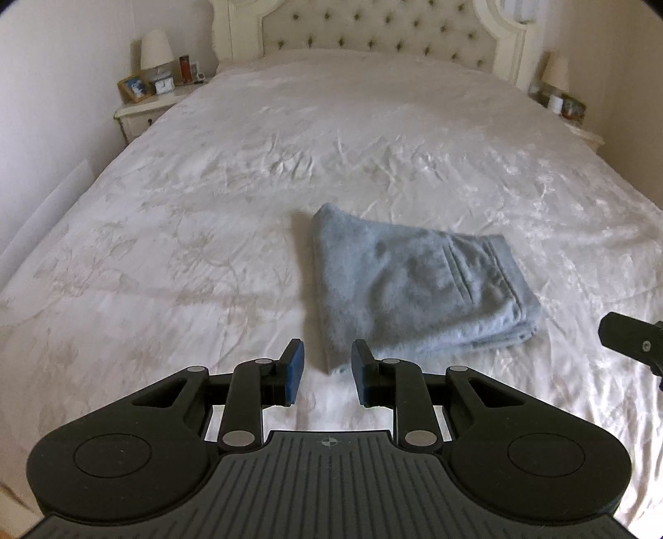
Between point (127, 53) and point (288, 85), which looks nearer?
point (288, 85)

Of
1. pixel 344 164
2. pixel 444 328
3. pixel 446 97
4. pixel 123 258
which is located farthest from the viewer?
pixel 446 97

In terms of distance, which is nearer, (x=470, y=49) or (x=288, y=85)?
(x=288, y=85)

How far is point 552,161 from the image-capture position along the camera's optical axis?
680 millimetres

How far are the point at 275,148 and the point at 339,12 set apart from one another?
4.148ft

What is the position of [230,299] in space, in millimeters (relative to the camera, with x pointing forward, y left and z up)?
(371, 123, -26)

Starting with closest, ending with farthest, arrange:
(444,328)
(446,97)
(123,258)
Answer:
(444,328) < (123,258) < (446,97)

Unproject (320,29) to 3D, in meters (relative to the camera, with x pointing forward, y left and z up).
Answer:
(1.263, 0.046, 1.328)

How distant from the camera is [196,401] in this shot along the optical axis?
3.04 inches

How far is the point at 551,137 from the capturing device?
0.799 metres

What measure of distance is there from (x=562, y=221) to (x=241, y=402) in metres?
0.676

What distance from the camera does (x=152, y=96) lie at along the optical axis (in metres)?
1.279

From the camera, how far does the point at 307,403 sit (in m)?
0.289

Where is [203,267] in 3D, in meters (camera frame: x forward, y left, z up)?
(0.402, 0.172, 0.015)

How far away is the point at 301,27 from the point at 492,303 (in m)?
1.688

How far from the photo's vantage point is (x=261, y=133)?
2.214 ft

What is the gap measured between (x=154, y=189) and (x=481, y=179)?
665mm

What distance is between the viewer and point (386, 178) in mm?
550

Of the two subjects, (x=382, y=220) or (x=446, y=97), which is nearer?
(x=382, y=220)

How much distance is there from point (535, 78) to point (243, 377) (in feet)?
6.857

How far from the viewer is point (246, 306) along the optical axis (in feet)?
1.201

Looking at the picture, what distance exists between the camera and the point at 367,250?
415 mm

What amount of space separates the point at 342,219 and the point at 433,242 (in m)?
0.135
